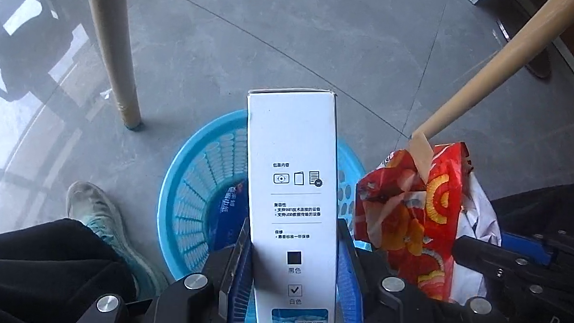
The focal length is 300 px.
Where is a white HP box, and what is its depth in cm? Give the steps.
Location: (292, 196)
Edges: (251, 238), (337, 237)
Size in the image = sqrt((337 - 251)**2 + (238 - 237)**2) = 86 px
Actual size ~ 2.9 cm
Distance from the camera = focal length * actual size / size in the image = 300 * 2.9 / 86 = 10.1 cm
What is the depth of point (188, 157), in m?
0.335
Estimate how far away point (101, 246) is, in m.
0.351
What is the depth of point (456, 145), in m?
0.163
